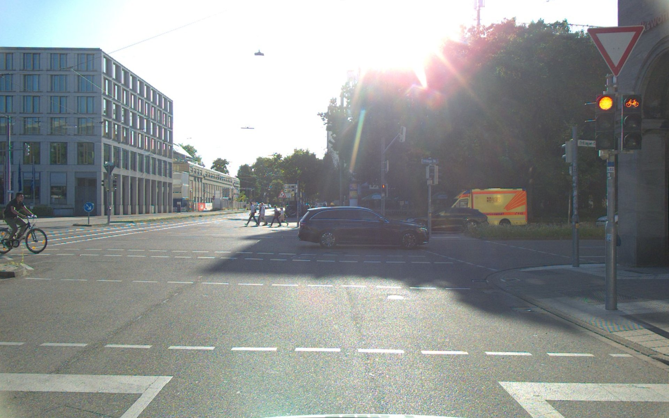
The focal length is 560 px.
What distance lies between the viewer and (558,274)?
12.8 meters

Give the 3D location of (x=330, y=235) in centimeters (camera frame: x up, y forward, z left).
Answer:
(-104, 2033, 34)

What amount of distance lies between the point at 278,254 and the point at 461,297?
28.5 ft

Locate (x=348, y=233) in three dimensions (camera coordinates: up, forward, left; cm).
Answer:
(-97, 2031, -31)

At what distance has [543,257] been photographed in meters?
17.7

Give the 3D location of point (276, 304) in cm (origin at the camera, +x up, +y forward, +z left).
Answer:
(-151, 894, 100)

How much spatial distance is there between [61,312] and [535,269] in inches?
432

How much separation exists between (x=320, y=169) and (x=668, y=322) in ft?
231

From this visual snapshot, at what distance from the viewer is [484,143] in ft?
139

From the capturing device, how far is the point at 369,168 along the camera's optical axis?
151ft

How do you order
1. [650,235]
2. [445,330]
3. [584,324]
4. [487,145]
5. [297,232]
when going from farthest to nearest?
1. [487,145]
2. [297,232]
3. [650,235]
4. [584,324]
5. [445,330]

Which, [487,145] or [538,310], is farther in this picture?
[487,145]

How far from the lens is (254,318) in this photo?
310 inches

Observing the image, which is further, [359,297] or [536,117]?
[536,117]

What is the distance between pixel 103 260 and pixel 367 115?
34.8 m

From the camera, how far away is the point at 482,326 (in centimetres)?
766

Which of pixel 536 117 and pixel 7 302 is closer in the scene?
pixel 7 302

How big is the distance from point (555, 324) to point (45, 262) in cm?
1233

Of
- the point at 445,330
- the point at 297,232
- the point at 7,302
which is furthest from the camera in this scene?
the point at 297,232

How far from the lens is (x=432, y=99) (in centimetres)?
4383

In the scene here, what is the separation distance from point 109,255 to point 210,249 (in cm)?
356

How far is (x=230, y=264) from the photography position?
14796mm

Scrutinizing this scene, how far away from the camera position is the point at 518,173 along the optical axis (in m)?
51.6
